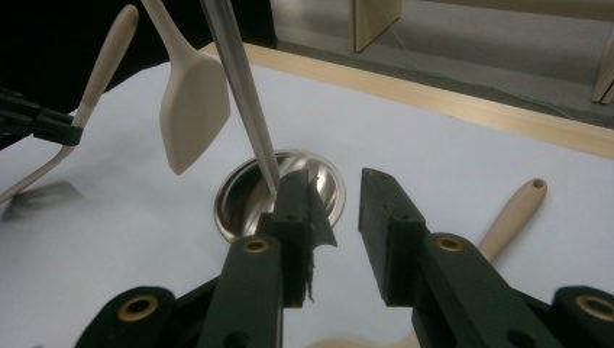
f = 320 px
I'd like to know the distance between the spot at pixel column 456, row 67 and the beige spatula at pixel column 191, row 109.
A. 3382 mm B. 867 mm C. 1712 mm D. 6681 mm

C. 1712 mm

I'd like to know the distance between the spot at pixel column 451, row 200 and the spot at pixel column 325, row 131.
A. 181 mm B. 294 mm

A. 181 mm

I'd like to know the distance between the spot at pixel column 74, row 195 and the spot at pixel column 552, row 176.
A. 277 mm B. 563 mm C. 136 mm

B. 563 mm

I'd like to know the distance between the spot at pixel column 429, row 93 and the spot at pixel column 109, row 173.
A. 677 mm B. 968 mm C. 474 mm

C. 474 mm

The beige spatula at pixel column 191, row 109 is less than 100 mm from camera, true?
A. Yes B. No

B. No

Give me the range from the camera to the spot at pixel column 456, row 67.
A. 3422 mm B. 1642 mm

B. 1642 mm

